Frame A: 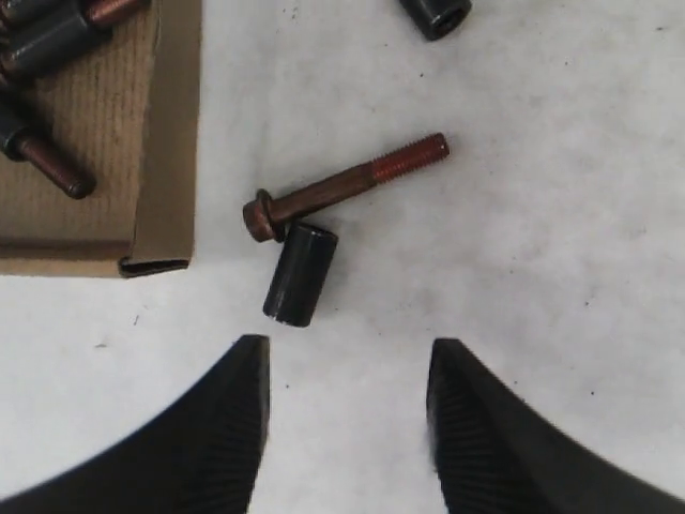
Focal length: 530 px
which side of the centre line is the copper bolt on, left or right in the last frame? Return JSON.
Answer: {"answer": "left"}
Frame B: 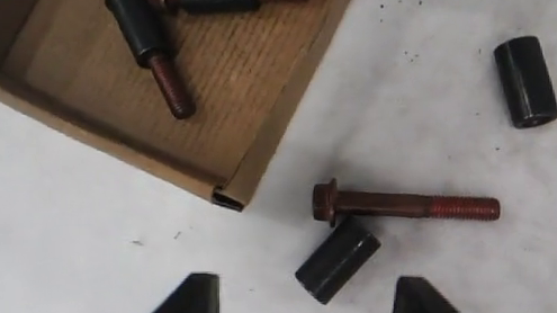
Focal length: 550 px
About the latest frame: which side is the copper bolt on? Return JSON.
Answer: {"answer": "right"}
